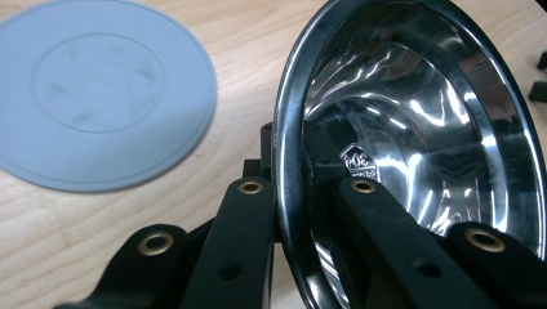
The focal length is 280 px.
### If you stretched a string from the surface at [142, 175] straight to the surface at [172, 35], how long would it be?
Around 12.1 centimetres.

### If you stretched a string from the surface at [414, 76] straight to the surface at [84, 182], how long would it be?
Around 20.9 centimetres.

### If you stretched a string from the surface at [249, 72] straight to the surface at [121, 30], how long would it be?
Around 10.5 centimetres.

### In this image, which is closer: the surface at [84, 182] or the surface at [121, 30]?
The nearer one is the surface at [84, 182].

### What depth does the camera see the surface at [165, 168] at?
I'd estimate 19.1 centimetres.

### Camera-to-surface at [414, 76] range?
Roughly 16.0 centimetres from the viewpoint.

